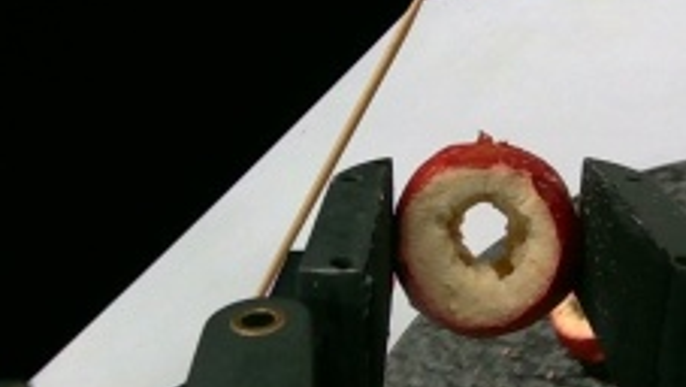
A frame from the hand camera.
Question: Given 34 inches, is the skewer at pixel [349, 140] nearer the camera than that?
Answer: Yes

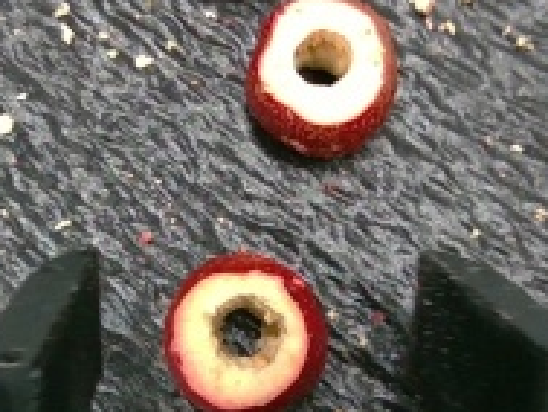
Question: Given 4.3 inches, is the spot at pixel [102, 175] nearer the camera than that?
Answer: No

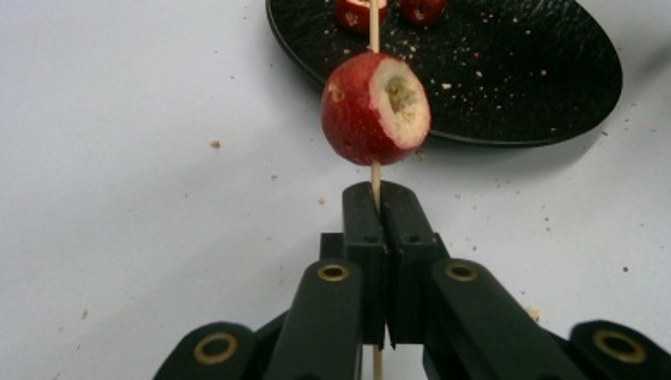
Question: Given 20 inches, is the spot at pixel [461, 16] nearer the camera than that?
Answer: Yes

